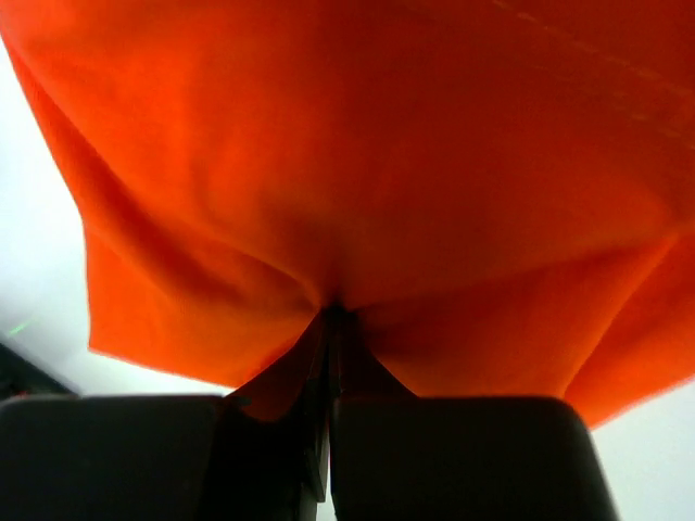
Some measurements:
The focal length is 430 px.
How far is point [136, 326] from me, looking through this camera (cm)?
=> Estimated at 17.7 cm.
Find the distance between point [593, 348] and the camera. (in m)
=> I'd estimate 0.111 m.
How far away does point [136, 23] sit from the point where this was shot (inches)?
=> Maybe 4.5 in.
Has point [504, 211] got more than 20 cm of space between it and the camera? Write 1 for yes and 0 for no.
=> 0
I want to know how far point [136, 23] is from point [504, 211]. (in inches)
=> Around 4.2 in, point to point.
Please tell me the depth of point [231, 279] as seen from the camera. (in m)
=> It's about 0.145 m away.
